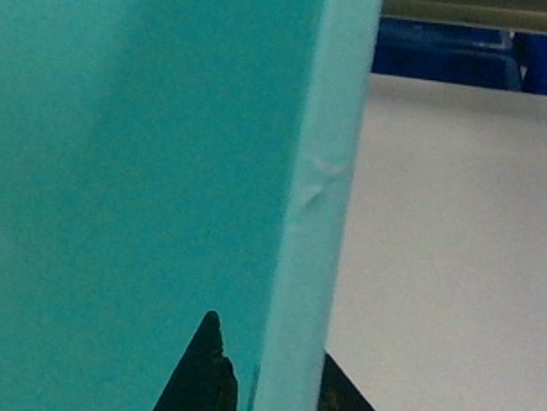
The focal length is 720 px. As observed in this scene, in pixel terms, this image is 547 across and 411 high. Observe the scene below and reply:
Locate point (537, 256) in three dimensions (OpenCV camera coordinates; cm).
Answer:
(17.9, 3.4, 51.4)

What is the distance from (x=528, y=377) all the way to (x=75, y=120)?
0.380 metres

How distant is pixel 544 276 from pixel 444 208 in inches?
3.19

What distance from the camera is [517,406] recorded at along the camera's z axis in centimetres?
44.2

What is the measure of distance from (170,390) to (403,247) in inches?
17.58

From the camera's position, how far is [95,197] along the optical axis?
5.83 inches

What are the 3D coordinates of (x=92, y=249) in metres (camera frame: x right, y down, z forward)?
(-0.038, 0.009, 0.147)

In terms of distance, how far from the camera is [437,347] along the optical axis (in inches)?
18.31

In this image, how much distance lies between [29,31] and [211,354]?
0.099m

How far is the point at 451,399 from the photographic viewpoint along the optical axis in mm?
444

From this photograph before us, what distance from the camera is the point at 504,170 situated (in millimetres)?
573

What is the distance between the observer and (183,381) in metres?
0.081

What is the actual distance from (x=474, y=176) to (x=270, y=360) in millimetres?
517

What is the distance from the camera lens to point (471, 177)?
22.29 inches

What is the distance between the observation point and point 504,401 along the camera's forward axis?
17.48 inches

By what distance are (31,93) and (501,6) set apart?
42.3cm

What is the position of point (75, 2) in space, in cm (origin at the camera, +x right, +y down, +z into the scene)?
(-4.3, -4.5, 15.1)

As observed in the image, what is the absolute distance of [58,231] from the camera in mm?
148
